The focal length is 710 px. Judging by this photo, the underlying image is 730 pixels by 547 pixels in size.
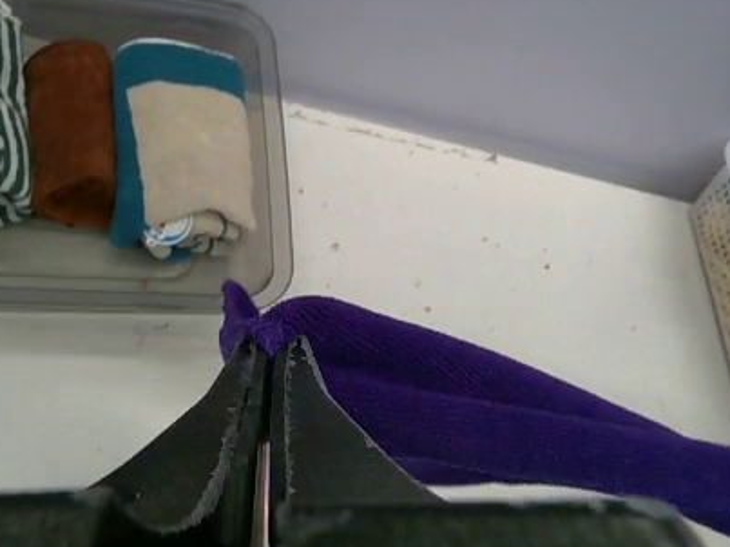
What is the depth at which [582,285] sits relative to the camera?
784mm

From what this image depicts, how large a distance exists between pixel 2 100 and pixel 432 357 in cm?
49.6

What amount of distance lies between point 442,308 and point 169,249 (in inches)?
10.81

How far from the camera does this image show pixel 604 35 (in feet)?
2.204

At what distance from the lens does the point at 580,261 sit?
797 millimetres

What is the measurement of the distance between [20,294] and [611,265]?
61.2 centimetres

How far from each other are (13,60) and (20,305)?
203 mm

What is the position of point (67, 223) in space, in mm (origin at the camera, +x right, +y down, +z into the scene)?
(-253, -42, 584)

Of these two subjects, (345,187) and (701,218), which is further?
(701,218)

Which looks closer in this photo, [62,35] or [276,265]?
[276,265]

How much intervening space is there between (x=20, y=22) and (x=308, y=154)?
29.3 centimetres

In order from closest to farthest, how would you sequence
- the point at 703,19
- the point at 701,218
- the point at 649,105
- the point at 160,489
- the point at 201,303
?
the point at 160,489 < the point at 201,303 < the point at 703,19 < the point at 649,105 < the point at 701,218

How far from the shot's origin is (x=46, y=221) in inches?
22.87

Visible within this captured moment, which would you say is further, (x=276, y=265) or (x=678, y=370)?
(x=678, y=370)

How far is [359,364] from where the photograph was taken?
0.527 feet

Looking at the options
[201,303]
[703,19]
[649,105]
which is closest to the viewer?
[201,303]

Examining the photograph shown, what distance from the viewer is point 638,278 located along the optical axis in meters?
0.821

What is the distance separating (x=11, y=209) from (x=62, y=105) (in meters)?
0.094

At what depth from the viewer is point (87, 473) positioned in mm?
523

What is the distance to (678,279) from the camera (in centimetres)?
84.4

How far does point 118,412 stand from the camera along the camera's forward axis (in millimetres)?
548

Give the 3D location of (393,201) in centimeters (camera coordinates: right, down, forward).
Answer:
(2.9, -7.5, 73.2)

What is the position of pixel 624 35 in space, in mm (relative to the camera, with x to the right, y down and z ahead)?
(246, -227, 672)
